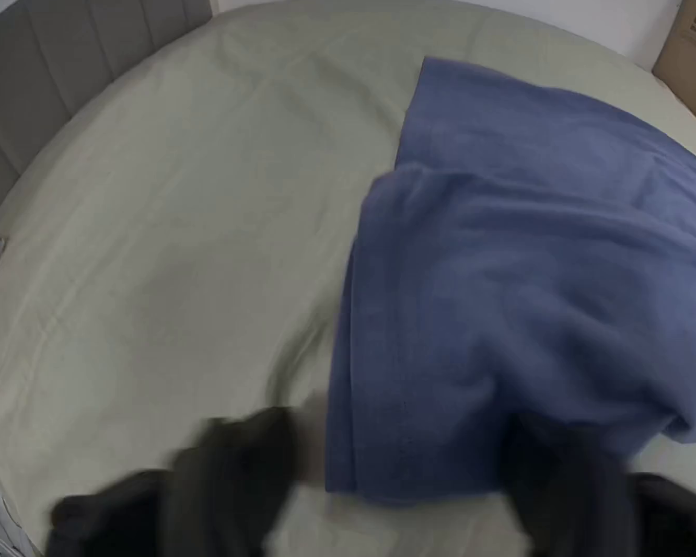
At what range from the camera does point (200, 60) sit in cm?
34.9

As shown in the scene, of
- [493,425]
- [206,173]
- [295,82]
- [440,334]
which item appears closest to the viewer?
[493,425]

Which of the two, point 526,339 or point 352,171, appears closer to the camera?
point 526,339

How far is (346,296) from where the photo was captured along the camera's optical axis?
132 mm

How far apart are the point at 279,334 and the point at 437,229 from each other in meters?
0.091

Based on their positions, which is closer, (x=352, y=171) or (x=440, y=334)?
(x=440, y=334)

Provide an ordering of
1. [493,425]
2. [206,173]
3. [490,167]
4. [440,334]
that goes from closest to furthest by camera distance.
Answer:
[493,425] < [440,334] < [490,167] < [206,173]

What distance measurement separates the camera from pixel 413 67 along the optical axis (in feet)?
0.837

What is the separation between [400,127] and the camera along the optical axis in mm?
196

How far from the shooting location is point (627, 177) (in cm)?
16.3

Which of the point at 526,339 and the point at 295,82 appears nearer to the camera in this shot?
the point at 526,339

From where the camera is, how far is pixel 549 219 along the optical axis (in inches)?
5.46

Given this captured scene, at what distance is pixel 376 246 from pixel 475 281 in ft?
0.166

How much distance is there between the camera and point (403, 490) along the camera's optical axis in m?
0.090

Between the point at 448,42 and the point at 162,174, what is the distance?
1.269 ft

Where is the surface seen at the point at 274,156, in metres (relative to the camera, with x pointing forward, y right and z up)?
(0.190, -0.052, 0.082)

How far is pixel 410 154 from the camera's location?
177 millimetres

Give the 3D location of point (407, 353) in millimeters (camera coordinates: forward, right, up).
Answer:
(119, 24, -31)

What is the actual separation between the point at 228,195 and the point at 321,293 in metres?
0.095

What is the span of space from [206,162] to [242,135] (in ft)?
0.120

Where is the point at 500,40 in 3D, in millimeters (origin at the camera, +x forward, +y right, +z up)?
(336, 228, 395)

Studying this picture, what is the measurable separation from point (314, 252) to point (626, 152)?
303 millimetres

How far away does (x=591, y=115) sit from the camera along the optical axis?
214mm
